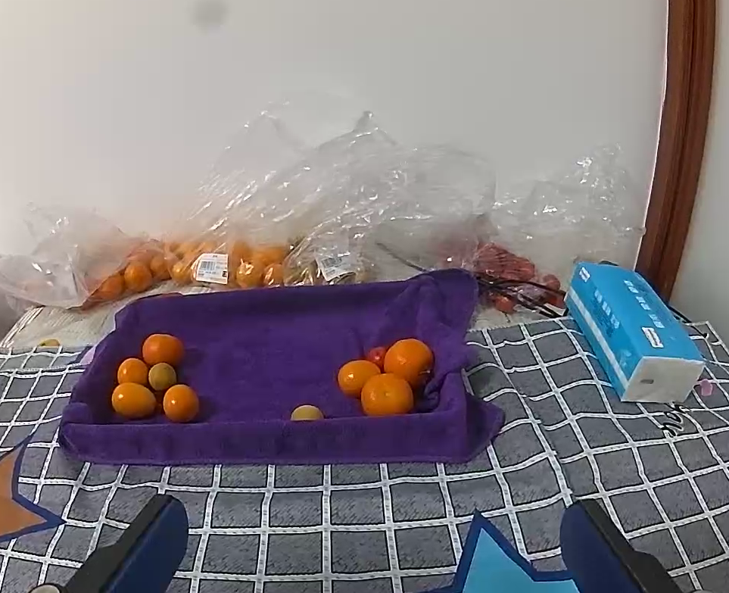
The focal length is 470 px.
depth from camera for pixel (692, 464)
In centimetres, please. approximately 29.6 cm
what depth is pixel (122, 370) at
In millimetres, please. approximately 388 mm
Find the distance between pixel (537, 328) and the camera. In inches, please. approximately 18.2 in
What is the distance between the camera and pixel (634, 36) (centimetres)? approximately 51.1 cm
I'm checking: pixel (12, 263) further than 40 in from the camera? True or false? false
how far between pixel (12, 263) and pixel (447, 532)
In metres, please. approximately 0.513 m
